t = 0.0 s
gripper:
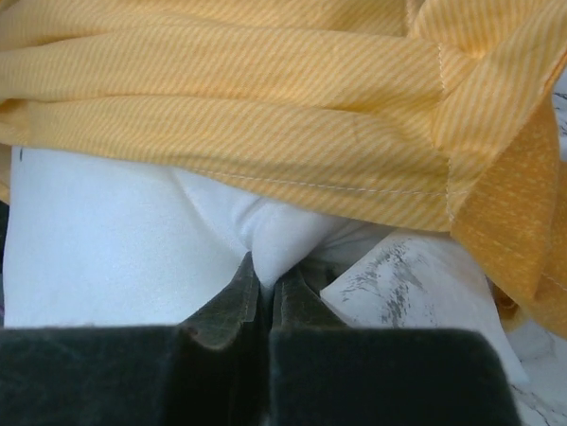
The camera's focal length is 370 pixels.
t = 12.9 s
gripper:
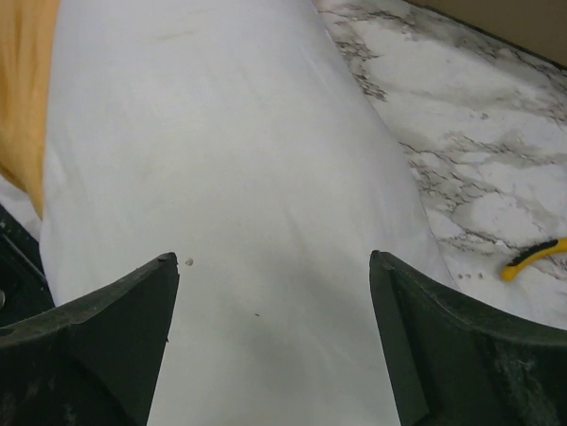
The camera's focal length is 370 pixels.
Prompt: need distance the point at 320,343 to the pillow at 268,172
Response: The real-world distance between the point at 320,343 and the pillow at 268,172 is approximately 3.9 inches.

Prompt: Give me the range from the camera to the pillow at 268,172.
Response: In camera coordinates, the pillow at 268,172 has a depth of 8.5 inches.

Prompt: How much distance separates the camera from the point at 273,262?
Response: Looking through the camera, the point at 273,262 is about 8.1 inches away.

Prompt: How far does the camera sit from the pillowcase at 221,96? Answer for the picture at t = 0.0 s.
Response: By my estimate, the pillowcase at 221,96 is 5.0 inches from the camera.

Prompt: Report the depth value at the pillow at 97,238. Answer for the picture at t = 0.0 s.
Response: The distance from the camera to the pillow at 97,238 comes out to 6.6 inches.

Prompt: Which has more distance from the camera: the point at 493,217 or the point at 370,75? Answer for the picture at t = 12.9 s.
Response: Comparing how far the point at 370,75 and the point at 493,217 are from the camera, the farther is the point at 370,75.

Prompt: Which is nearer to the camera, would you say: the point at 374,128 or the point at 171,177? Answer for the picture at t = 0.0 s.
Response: The nearer to the camera, of the point at 374,128 and the point at 171,177, is the point at 374,128.

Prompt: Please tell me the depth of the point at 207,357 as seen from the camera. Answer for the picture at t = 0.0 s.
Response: The z-distance from the camera to the point at 207,357 is 1.7 inches.

